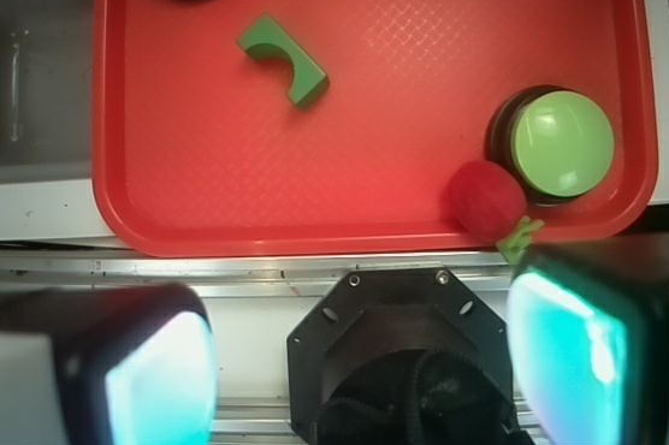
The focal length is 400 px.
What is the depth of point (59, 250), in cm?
29.2
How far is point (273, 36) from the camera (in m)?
0.261
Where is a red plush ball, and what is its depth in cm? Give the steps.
Position in the image: (487, 199)
Edges: (457, 170), (514, 227)
Size in the image = √((514 − 457)² + (227 − 170)²) = 81 px
Actual size ≈ 5.1 cm
Distance = focal length × actual size / size in the image = 400 × 5.1 / 81 = 25.2 cm
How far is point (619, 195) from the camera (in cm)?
28.9
